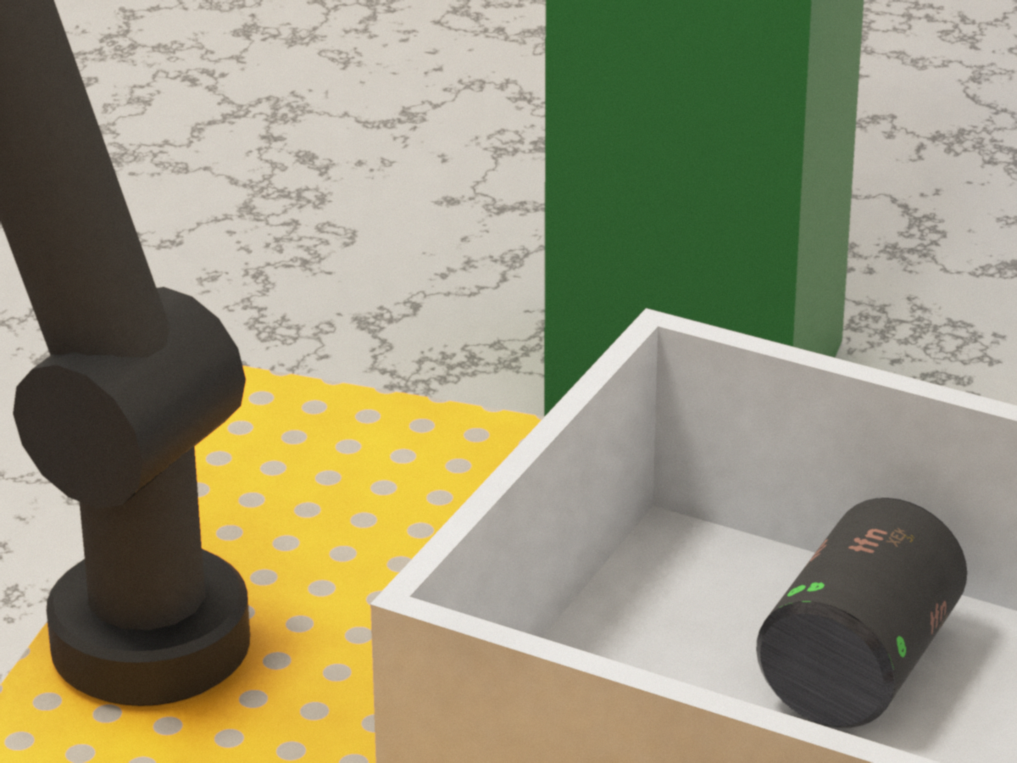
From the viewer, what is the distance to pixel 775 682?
156.0 cm

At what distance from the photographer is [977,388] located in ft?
11.143

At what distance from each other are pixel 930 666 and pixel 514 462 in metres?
0.244

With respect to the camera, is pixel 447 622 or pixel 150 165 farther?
pixel 150 165

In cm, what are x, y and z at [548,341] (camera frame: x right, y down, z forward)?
(4.2, -4.2, 326.0)

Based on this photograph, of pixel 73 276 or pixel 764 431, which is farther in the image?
pixel 764 431

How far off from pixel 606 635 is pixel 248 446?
27.2 cm

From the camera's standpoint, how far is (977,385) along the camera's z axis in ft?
11.162

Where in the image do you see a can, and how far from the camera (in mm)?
(862, 613), 1525 mm

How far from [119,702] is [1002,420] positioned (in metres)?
0.472

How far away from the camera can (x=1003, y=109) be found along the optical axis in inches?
155.47

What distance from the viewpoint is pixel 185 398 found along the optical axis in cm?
151.5

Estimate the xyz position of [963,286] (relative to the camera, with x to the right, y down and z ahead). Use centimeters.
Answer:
(52.3, -11.0, 358.1)

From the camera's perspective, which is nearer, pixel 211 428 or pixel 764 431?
pixel 211 428

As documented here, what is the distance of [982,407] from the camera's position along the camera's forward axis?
159.6cm

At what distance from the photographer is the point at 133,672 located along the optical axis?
5.143 feet

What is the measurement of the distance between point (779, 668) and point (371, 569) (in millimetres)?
249

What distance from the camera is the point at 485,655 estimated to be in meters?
1.437
